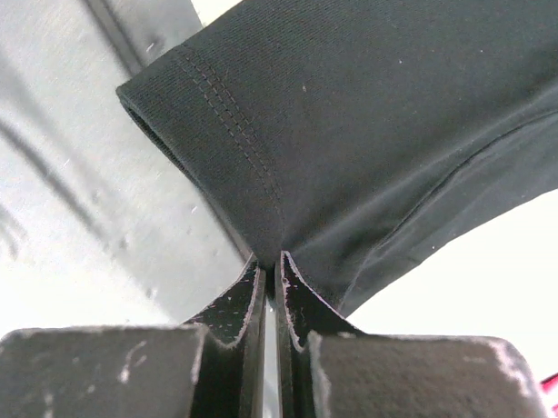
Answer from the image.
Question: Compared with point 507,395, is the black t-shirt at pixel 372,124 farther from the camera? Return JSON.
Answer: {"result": true}

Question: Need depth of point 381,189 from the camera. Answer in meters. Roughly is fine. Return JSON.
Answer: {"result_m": 0.20}

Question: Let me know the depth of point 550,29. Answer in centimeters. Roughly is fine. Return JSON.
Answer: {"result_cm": 18}

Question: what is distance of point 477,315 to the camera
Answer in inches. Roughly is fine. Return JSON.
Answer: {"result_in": 13}

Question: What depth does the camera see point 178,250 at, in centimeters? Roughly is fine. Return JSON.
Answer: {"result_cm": 21}

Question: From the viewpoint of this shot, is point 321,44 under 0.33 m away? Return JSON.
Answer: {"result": true}

